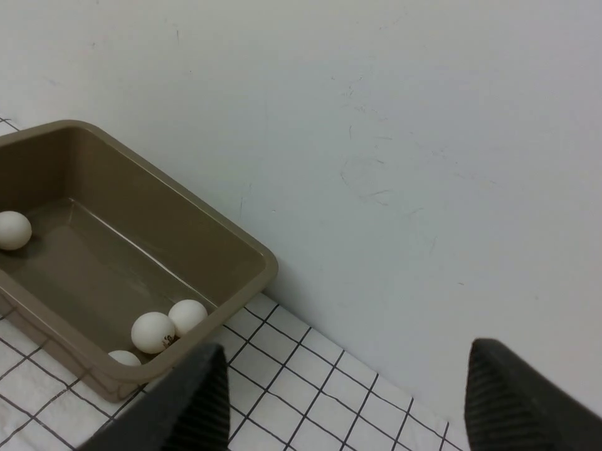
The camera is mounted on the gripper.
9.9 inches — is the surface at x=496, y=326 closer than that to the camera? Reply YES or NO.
NO

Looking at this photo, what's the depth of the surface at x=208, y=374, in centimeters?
Roughly 10.1 centimeters.

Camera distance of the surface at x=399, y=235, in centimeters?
Around 57.8 centimeters.

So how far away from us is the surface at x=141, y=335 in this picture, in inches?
Its depth is about 21.8 inches.

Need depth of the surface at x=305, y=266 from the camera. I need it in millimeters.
About 654 millimeters.

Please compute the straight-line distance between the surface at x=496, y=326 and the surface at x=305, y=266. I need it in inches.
Approximately 8.6 inches.

